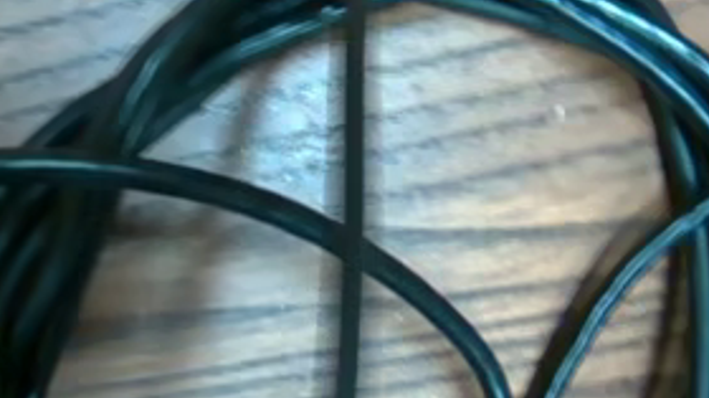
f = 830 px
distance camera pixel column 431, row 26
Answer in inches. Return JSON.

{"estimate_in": 6.0}

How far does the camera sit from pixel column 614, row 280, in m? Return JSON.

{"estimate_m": 0.157}

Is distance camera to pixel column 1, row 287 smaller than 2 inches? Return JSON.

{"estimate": false}

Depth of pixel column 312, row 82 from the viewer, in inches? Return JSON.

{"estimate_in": 5.8}

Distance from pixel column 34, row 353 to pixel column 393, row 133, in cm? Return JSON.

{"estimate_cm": 7.3}

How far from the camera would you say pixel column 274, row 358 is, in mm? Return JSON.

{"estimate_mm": 143}

